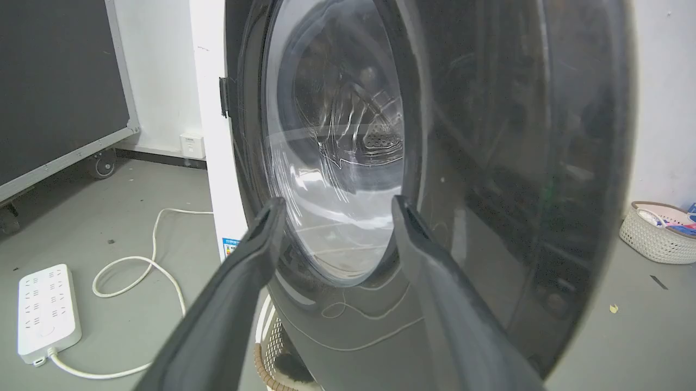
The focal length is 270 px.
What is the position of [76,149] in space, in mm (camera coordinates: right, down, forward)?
(-898, -134, 848)

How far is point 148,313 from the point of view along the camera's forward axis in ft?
1.917

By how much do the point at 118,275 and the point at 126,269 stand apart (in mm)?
25

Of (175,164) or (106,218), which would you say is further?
(175,164)

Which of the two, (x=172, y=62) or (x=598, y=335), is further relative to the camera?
(x=172, y=62)

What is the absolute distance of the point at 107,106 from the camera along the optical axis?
0.938 m

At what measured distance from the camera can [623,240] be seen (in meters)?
1.047

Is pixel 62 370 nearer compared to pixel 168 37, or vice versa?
pixel 62 370

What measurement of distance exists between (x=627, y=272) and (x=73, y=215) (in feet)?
6.256

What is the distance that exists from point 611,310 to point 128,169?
181.5 centimetres

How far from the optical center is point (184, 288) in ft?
2.133

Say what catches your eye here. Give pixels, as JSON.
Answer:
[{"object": "washing machine door", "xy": [348, 179]}]

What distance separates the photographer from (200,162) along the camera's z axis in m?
1.161

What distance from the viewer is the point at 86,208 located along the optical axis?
2.864ft

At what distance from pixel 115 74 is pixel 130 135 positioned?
0.246m

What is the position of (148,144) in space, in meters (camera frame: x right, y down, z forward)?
(-0.869, -0.198, 1.149)

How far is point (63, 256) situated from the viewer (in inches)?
27.07

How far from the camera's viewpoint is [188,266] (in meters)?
0.707
